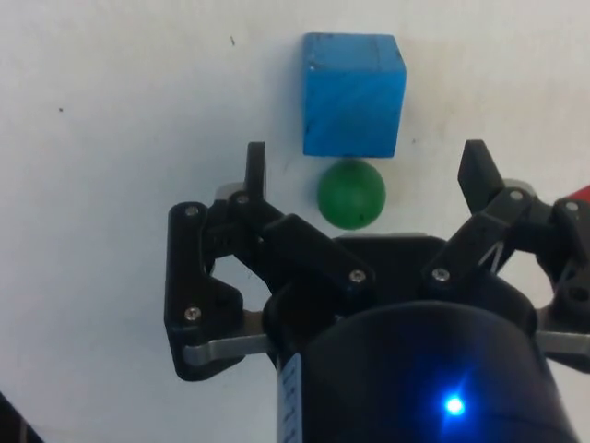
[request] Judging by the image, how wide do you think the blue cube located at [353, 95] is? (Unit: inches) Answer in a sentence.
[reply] The span of the blue cube located at [353, 95] from edge to edge is 2 inches.
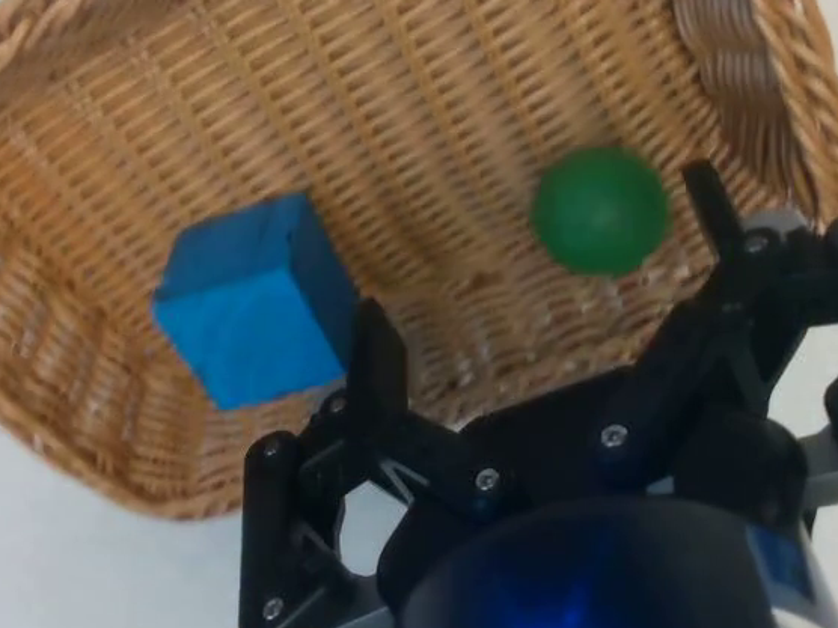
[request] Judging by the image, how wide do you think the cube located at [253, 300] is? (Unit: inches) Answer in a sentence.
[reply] The span of the cube located at [253, 300] from edge to edge is 3 inches.
